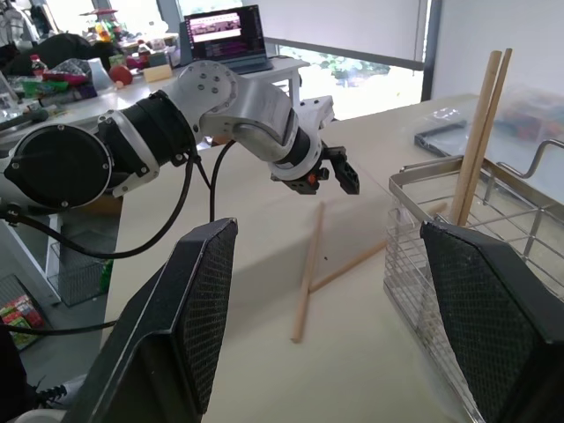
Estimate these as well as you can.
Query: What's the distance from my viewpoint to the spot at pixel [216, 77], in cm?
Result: It's 30.5 centimeters away.
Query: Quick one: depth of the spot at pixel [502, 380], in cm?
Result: It's roughly 6.4 centimeters from the lens.
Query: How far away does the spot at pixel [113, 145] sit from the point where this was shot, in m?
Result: I'd estimate 0.276 meters.
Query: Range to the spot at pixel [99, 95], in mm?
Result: About 1368 millimeters.
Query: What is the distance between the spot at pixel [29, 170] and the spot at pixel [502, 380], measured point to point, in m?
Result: roughly 0.284 meters
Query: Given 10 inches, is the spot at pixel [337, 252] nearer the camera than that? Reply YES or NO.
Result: NO
